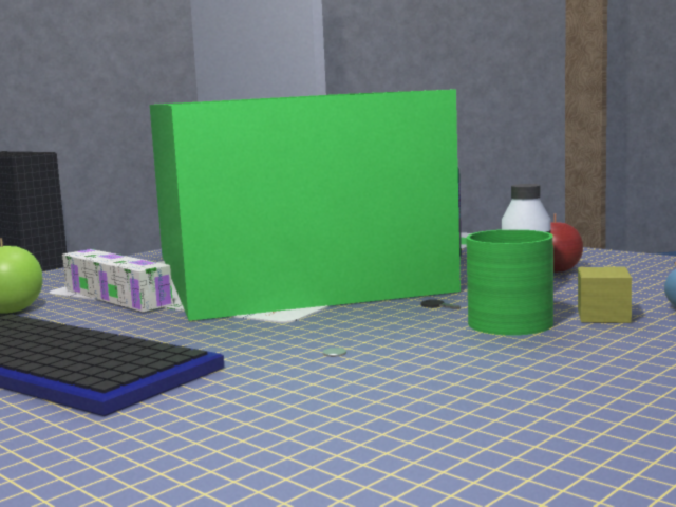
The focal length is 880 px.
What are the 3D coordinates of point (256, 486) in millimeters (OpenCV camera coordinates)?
(-48, 137, 517)

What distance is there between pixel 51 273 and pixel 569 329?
2.370 ft

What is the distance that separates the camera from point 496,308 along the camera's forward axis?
80.5cm

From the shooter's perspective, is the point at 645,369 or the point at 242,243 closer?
the point at 645,369

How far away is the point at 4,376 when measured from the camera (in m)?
0.708

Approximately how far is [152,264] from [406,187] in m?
0.292

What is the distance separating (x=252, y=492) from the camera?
509 mm

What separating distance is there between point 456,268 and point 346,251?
0.128m

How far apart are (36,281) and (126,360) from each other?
0.302 metres

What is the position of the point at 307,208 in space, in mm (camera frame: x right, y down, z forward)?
(-31, -47, 916)

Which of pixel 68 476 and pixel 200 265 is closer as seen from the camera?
pixel 68 476

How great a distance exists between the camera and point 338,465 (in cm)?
54.2

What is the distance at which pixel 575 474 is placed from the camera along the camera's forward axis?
517 mm

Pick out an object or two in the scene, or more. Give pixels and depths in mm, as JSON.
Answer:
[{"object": "keyboard", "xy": [61, 361], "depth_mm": 725}, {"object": "cube", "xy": [604, 295], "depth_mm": 827}, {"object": "box", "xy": [118, 279], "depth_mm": 973}]

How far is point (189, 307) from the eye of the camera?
2.955 ft

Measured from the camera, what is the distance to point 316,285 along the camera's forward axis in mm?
932

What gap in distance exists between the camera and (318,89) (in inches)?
105.49
